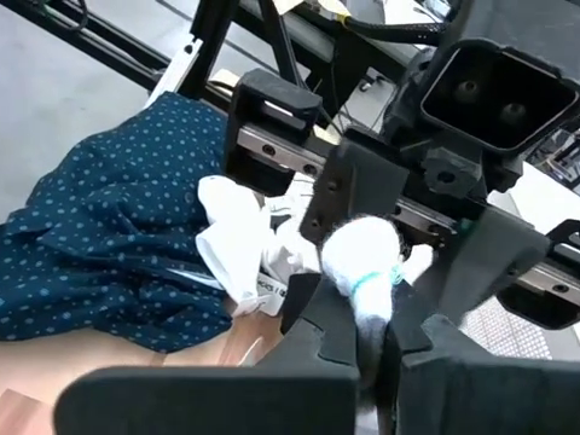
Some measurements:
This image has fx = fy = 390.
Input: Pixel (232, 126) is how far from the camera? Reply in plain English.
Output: The photo places pixel (232, 126) at a depth of 169 millimeters.
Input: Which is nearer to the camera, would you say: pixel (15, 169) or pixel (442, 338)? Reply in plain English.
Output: Depth-wise, of pixel (15, 169) and pixel (442, 338), the nearer is pixel (442, 338).
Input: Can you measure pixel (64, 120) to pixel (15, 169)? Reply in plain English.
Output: The Euclidean distance from pixel (64, 120) to pixel (15, 169) measures 334 millimeters.
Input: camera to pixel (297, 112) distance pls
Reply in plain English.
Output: The z-distance from the camera to pixel (297, 112) is 162 millimeters.
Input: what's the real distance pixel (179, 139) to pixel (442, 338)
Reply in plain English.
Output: The Euclidean distance from pixel (179, 139) to pixel (442, 338) measures 392 millimeters.
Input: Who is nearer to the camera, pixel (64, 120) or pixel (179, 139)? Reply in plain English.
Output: When pixel (64, 120) and pixel (179, 139) are compared by distance to the camera, the closer is pixel (179, 139).
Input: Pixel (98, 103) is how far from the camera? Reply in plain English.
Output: The depth of pixel (98, 103) is 1768 millimeters.
